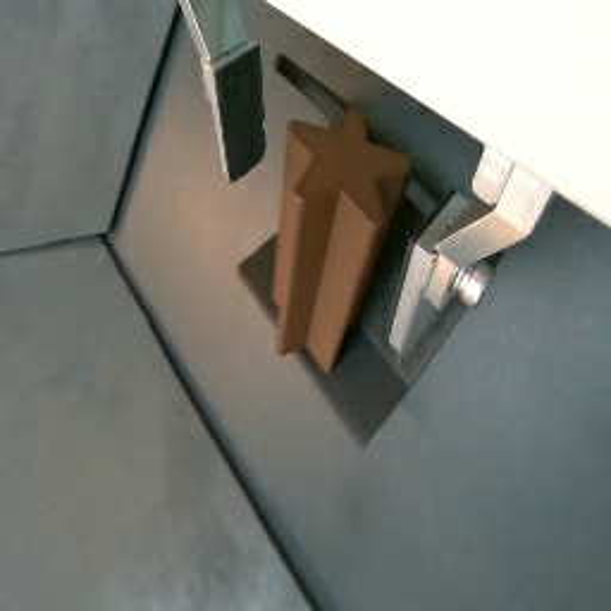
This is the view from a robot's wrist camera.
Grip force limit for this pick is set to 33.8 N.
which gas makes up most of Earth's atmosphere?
Nitrogen
How far is point (292, 588) beyond point (488, 294) as seen from the camera?
It's 7.4 cm farther away.
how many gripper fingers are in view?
Two gripper fingers are in view.
How far from the camera would you say the small brown wooden star-shaped prism at pixel (328, 235) is?
Looks like 16.3 cm.
How far away does point (371, 287) sit from the point where this was shot?
It's about 23.4 cm away.
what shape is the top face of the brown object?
It's a five-pointed star.
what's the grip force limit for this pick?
33.8 N
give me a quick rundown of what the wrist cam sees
A brown prism stands on a dark rectangular patch on a grey surface, between two metal gripper fingers. Grey panels with dark seams fill the left side, and a bright white surface cuts across the top right.
